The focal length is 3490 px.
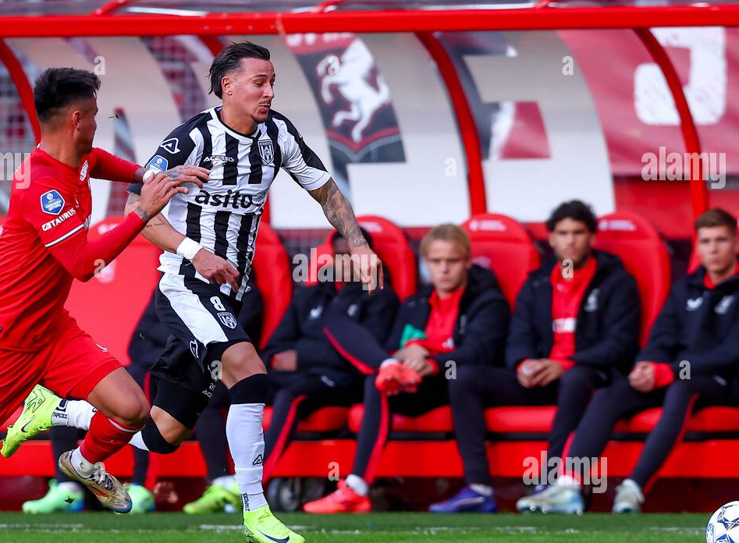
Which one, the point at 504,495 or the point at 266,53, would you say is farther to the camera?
the point at 504,495

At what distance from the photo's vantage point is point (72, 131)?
418 inches

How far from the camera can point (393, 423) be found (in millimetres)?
15957

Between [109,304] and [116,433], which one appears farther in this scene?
[109,304]

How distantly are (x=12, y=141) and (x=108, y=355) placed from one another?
7.16 metres

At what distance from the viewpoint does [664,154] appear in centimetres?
1763

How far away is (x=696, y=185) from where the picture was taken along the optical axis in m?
16.6

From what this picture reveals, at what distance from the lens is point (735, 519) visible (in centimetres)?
1051

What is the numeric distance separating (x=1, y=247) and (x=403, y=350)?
5252mm

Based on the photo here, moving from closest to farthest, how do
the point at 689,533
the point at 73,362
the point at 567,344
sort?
the point at 73,362, the point at 689,533, the point at 567,344

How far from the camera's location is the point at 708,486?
677 inches

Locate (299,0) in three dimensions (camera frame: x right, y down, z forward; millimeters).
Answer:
(-309, -1191, 15346)

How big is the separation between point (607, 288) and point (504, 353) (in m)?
0.63

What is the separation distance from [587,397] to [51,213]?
18.6 feet

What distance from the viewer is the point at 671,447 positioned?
15.2 m

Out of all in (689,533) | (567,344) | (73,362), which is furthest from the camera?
(567,344)

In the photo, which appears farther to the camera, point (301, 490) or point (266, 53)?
point (301, 490)

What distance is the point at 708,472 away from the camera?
50.3ft

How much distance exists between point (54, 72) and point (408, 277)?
646cm

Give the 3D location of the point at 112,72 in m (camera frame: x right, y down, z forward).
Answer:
(-1.25, -0.97, 17.05)

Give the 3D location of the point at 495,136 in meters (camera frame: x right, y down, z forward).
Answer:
(0.64, -0.69, 17.76)

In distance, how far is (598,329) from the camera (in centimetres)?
1610

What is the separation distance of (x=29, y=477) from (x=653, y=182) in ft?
11.9
